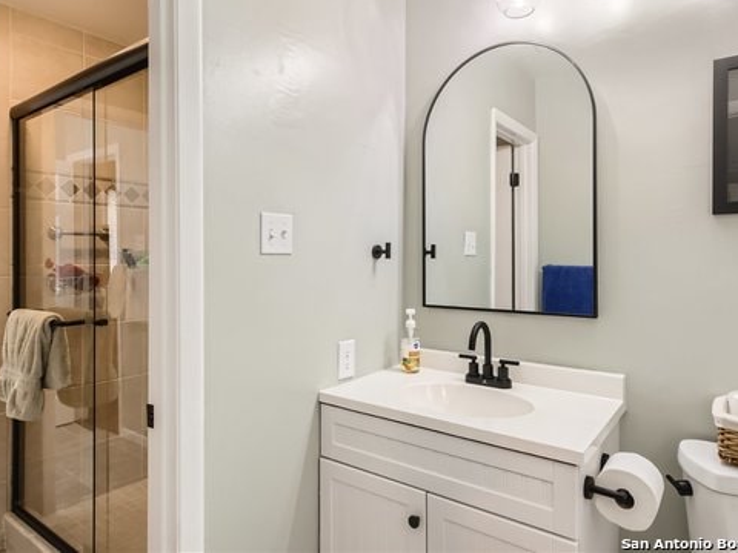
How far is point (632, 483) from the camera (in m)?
1.107
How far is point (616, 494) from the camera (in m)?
1.113
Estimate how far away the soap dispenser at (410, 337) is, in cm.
180.4
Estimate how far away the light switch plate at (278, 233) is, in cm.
140.8
